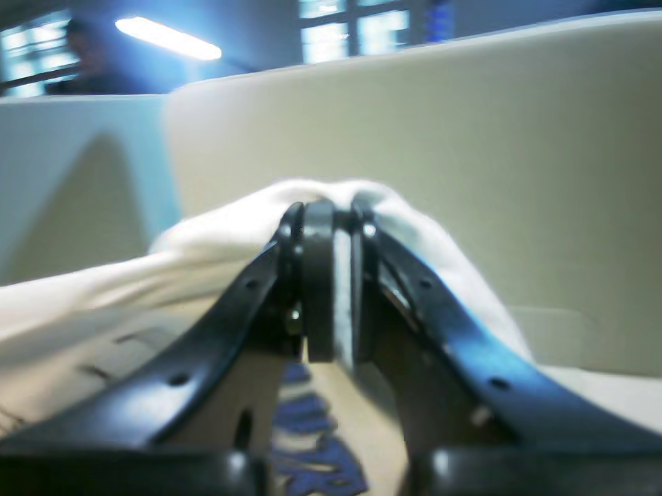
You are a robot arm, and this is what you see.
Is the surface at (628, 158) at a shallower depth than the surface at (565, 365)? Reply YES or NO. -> YES
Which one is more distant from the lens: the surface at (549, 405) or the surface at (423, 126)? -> I'd go with the surface at (423, 126).
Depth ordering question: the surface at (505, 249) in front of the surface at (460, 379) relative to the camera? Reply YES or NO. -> NO
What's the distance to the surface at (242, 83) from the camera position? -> Its depth is about 51.2 cm.
